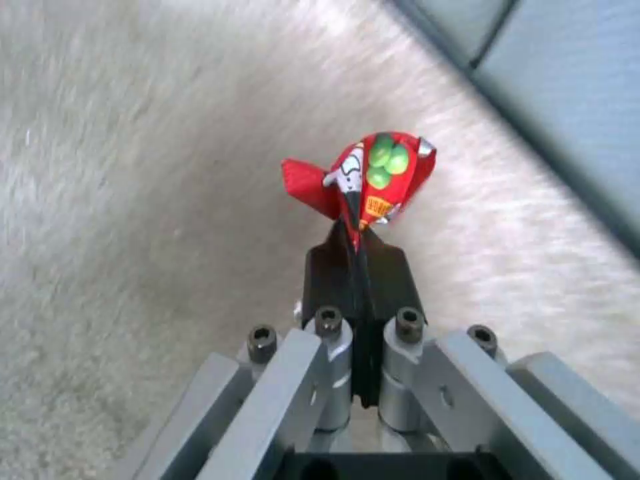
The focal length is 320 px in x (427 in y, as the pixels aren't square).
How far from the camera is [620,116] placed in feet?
0.720

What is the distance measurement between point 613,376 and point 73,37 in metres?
0.428

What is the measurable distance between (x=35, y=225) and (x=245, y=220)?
0.125 meters

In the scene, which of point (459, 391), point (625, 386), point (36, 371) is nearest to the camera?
point (459, 391)

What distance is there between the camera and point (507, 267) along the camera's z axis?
0.241m

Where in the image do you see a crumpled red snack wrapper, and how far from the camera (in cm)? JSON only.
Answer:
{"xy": [363, 177], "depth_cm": 13.7}

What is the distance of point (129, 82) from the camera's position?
0.233 metres

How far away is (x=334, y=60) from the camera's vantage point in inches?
10.77

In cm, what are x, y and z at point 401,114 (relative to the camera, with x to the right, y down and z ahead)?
(6.6, -7.8, 26.9)

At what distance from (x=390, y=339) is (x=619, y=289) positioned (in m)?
0.262

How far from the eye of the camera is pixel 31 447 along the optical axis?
16.3cm

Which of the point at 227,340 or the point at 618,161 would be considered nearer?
the point at 227,340

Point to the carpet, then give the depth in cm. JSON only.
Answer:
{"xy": [133, 201], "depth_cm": 21.2}

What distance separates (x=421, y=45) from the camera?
29.6 centimetres

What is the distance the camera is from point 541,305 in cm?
23.6

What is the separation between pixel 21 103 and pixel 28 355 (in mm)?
128

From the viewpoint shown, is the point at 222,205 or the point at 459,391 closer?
the point at 459,391

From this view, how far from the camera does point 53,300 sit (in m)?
0.187

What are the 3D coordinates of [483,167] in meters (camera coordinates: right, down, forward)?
(0.133, -0.044, 0.265)
